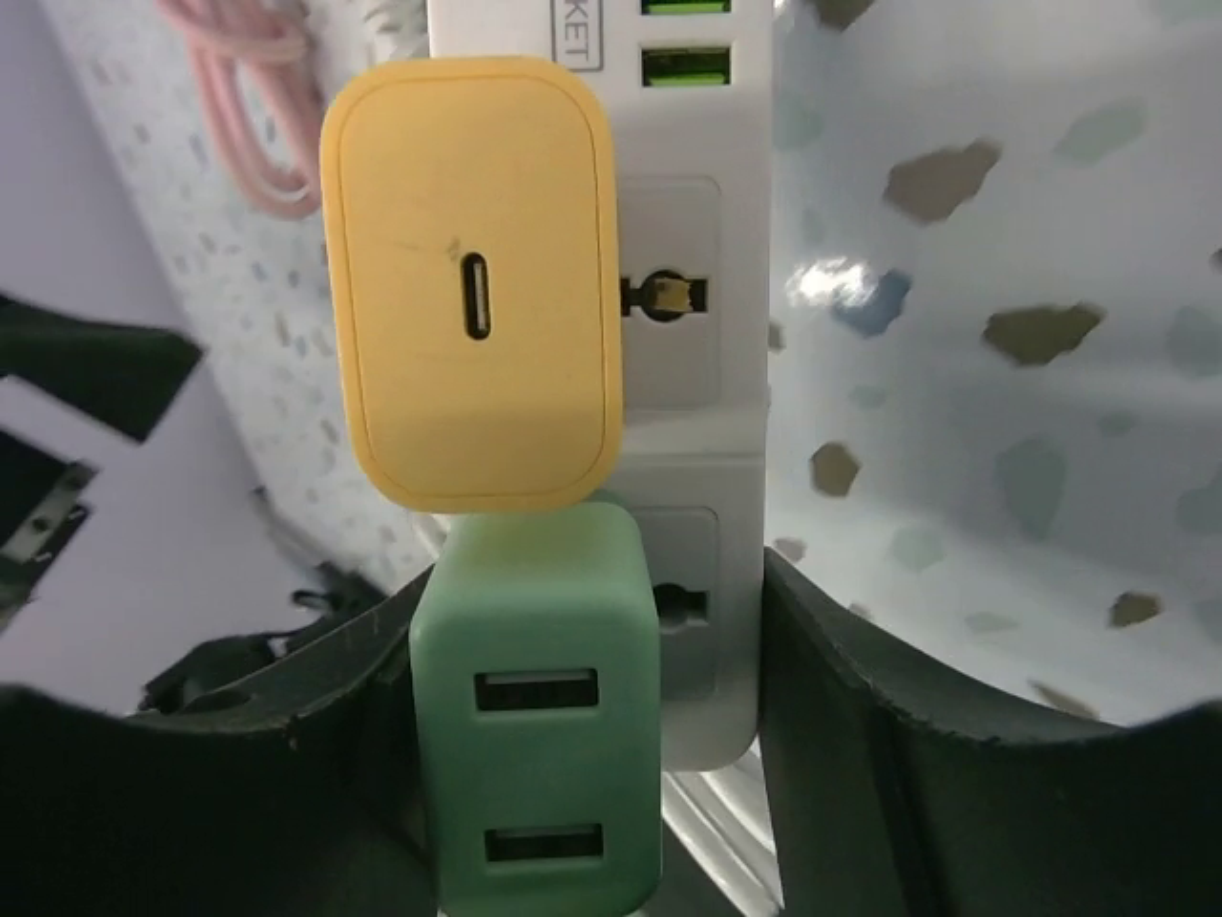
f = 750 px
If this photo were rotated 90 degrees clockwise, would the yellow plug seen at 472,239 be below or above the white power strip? above
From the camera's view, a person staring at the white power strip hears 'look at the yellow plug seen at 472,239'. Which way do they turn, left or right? left
